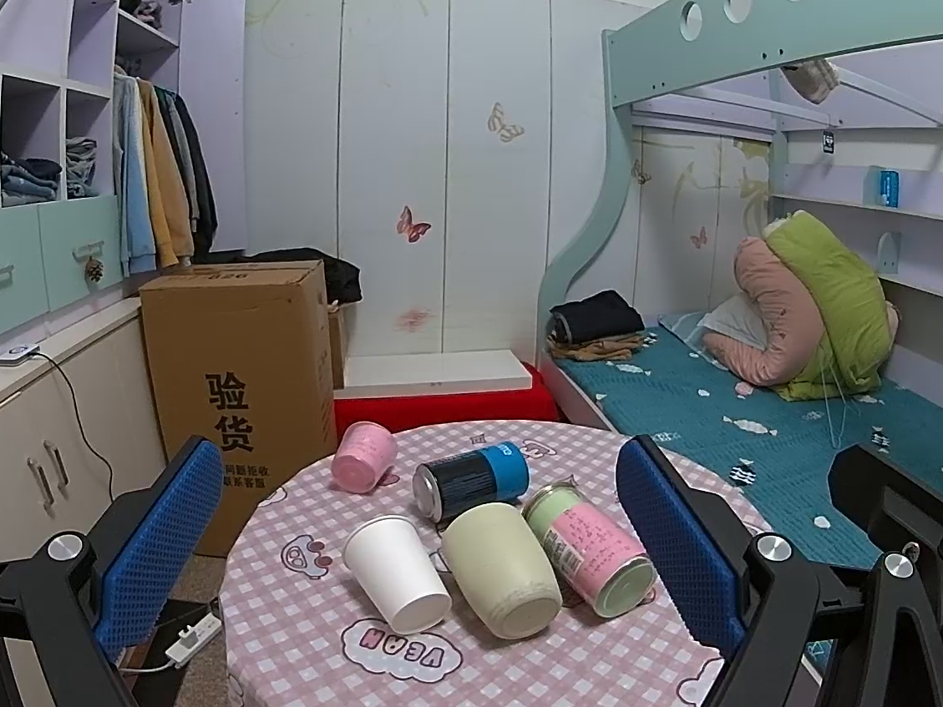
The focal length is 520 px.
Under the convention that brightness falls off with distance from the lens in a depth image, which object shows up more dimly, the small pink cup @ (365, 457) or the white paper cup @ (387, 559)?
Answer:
the small pink cup
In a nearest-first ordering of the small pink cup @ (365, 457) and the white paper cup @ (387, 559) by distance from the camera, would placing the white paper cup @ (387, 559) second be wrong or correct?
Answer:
wrong
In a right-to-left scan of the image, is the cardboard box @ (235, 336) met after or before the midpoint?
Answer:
after
